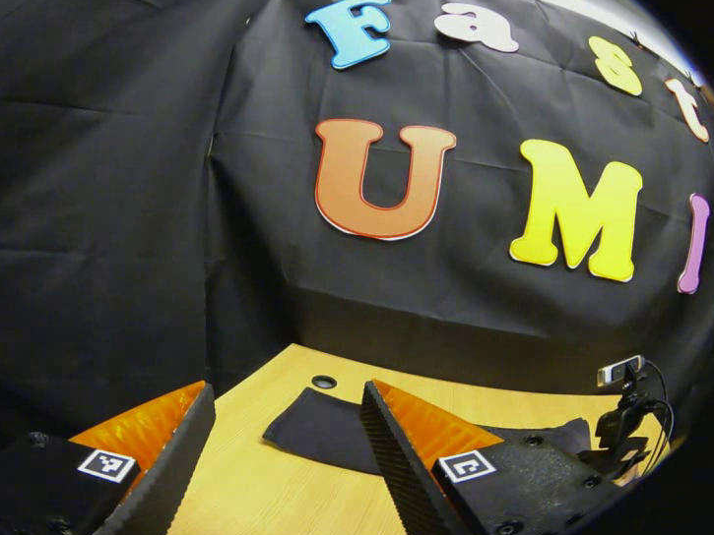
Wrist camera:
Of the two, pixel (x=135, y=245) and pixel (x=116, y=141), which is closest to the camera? pixel (x=116, y=141)
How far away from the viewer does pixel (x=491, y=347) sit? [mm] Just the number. 652
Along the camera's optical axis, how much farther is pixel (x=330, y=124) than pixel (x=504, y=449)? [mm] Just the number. 596
